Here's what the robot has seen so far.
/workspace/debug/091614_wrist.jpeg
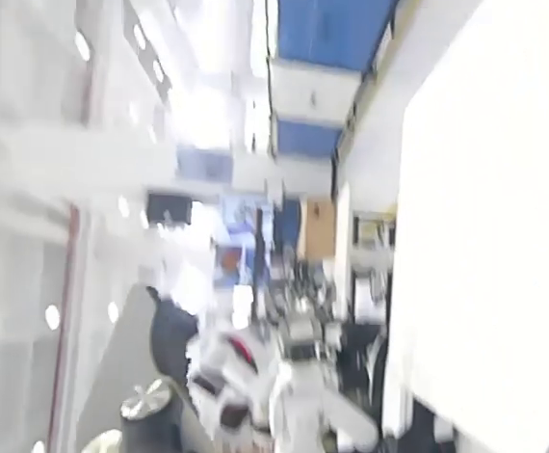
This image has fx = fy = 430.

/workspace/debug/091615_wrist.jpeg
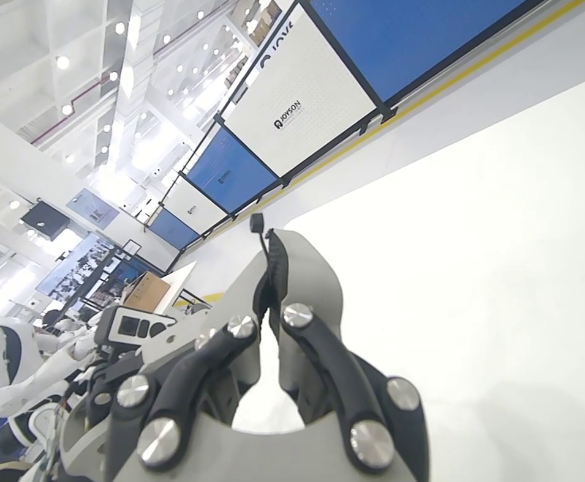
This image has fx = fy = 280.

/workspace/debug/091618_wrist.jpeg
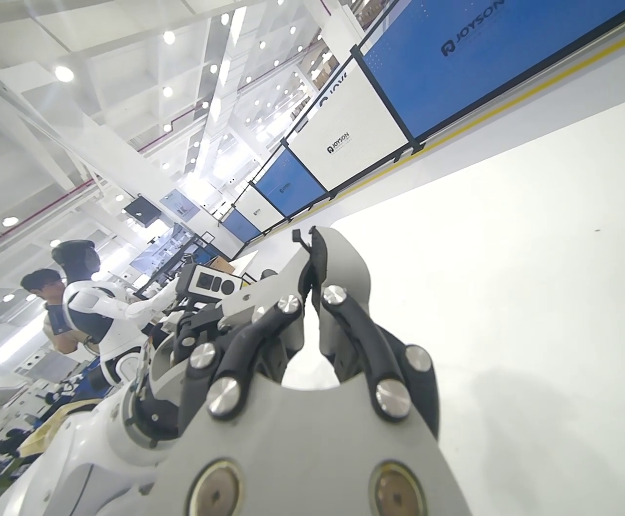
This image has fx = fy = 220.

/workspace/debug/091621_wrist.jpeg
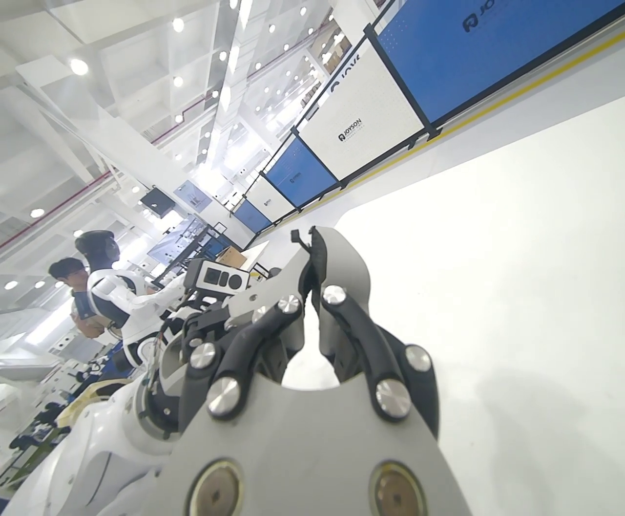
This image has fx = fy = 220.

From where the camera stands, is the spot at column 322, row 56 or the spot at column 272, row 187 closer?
the spot at column 272, row 187
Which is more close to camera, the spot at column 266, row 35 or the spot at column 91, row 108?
the spot at column 91, row 108
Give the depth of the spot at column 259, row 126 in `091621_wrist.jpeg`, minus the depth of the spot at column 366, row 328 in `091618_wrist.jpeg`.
5.35 m
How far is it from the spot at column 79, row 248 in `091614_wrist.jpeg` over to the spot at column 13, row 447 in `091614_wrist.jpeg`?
~2.01 m
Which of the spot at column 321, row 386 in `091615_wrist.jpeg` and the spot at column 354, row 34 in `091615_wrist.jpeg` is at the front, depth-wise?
the spot at column 321, row 386 in `091615_wrist.jpeg`
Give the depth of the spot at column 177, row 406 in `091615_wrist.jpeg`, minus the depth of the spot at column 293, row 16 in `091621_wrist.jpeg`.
-4.54 m
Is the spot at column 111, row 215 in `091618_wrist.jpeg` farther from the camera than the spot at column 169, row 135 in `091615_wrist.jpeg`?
no
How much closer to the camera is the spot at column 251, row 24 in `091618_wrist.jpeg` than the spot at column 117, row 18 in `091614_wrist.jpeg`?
1.62 m
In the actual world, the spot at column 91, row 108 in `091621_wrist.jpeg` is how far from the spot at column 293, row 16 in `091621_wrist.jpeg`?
~4.17 m
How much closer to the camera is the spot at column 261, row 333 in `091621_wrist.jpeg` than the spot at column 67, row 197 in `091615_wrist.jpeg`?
3.59 m
